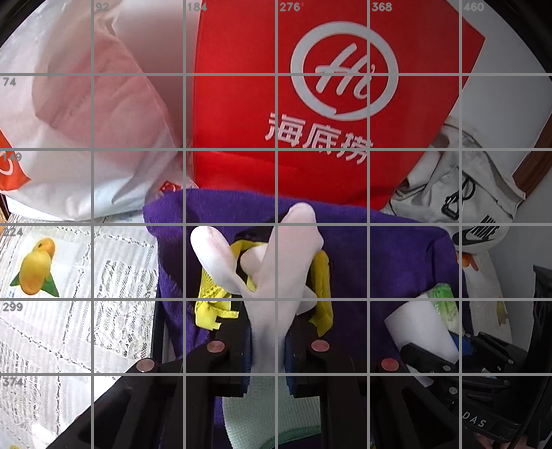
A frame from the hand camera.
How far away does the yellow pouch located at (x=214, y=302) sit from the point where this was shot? 5.8 in
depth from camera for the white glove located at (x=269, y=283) 4.2 in
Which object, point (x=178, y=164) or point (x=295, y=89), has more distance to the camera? point (x=178, y=164)
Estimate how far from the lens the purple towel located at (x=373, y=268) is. 8.9 in
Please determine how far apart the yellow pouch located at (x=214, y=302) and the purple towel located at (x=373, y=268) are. 6.6 in
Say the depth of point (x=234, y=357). 2.7 in
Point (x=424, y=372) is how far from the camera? 4.8 in
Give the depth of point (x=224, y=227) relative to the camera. 7.7 in
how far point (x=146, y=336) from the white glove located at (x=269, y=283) 4.5 in
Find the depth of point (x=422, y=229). 9.7 in
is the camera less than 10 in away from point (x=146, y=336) yes
